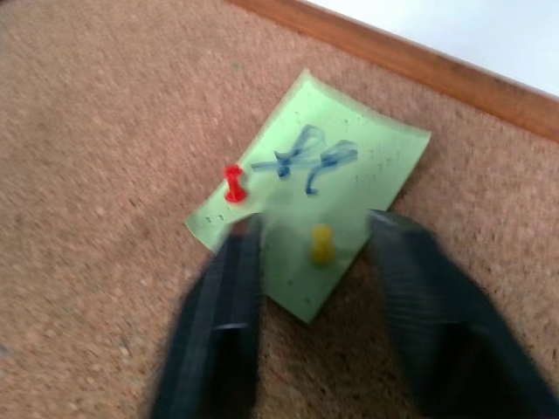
depth reading for point (310, 173) (cm) = 12
viewer distance to point (151, 58) (cm) = 16
depth to the red pushpin @ (232, 186) (cm) = 11
pixel of the green note = (306, 188)
yellow pushpin pixel = (322, 243)
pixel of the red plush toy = Not in the image
